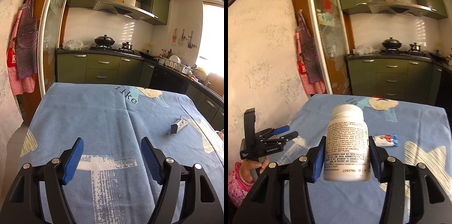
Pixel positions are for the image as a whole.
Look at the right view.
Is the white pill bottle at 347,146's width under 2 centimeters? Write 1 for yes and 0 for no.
0
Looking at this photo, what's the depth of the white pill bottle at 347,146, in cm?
Roughly 8.9 centimeters
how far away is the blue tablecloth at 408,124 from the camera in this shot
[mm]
Roughly 303 millimeters
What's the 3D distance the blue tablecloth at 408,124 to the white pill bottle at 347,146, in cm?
Roughly 29.4 centimeters
